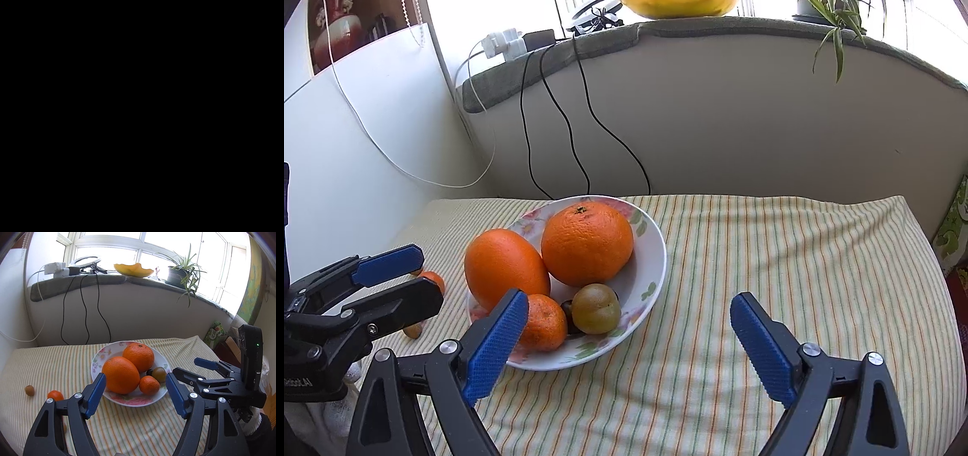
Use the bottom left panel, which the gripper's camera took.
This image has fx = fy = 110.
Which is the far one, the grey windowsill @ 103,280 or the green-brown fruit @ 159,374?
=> The grey windowsill
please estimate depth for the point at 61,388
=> 0.175 meters
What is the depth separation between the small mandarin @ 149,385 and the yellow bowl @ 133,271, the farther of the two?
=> 0.167 meters
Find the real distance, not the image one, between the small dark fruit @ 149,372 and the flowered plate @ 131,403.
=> 0.082 meters
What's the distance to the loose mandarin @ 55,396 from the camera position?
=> 0.134 meters
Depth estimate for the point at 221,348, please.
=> 0.631 meters
